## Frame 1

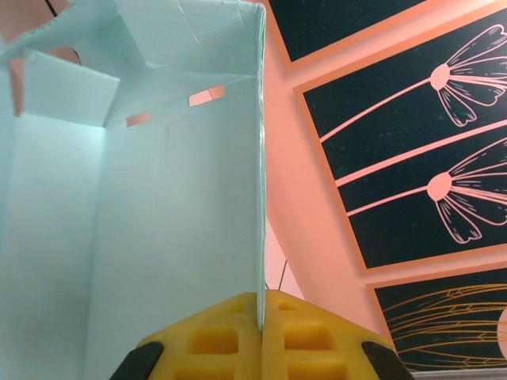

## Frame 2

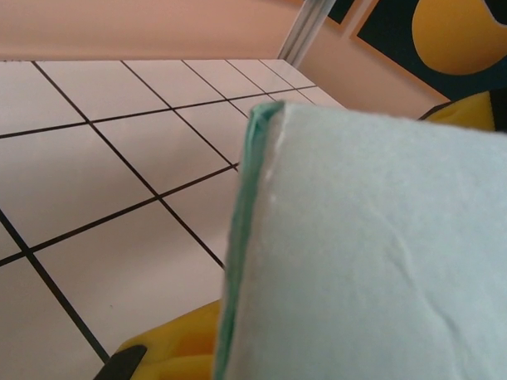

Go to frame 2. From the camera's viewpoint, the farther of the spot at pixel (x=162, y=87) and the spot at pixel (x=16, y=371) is the spot at pixel (x=162, y=87).
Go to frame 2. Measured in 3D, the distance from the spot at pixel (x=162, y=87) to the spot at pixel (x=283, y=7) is 0.36m.
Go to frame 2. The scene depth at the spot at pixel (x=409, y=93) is 0.64m.
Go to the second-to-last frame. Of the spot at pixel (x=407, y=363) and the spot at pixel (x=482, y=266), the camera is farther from the spot at pixel (x=407, y=363).
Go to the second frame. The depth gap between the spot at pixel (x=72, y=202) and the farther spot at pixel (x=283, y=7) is 0.39m.
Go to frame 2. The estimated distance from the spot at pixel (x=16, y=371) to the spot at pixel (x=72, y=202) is 0.11m.
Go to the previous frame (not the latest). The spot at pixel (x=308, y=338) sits 0.07m from the camera.
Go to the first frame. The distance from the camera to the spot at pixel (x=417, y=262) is 0.50m.
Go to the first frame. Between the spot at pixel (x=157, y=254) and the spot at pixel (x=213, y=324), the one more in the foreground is the spot at pixel (x=213, y=324).
